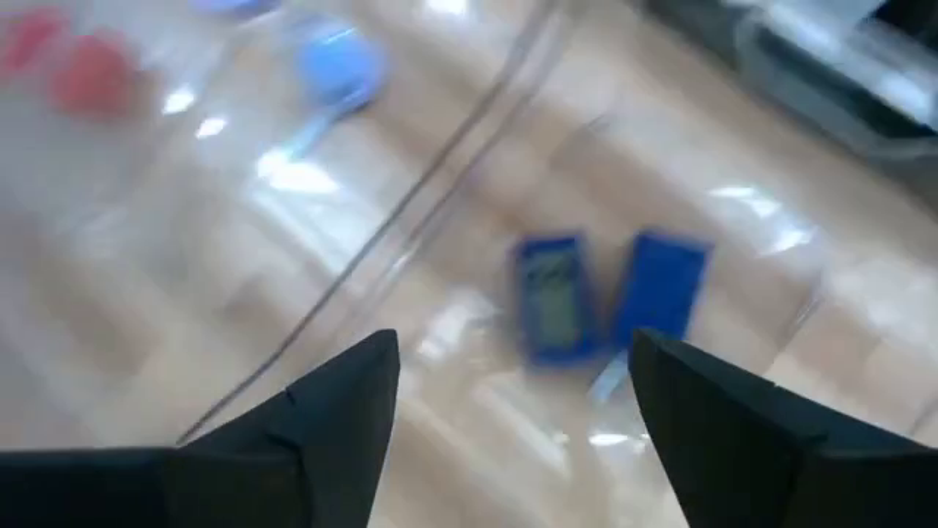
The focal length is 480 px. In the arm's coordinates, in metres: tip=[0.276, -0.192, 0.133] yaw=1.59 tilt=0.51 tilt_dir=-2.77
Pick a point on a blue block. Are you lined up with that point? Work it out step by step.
Blue block: at (559, 317)
Where the gripper would land: (548, 330)
Gap right in the picture: about 0.005 m
Gap up in the picture: about 0.006 m
Picture right, in the arm's axes = (cos(yaw), sin(yaw)) = (cos(1.59), sin(1.59)) = (-0.019, 1.000)
Picture up, in the arm's axes = (-sin(yaw), cos(yaw)) = (-1.000, -0.019)
Move = gap right * picture right + gap up * picture up = 0.005 * (-0.019, 1.000) + 0.006 * (-1.000, -0.019) = (-0.006, 0.005) m
Goal = tip + move = (0.276, -0.192) + (-0.006, 0.005) = (0.270, -0.187) m
Distance to move = sqrt((-0.006)^2 + 0.005^2) = 0.008 m
Lined up (within 0.02 m)? 0.008 < 0.02, so yes
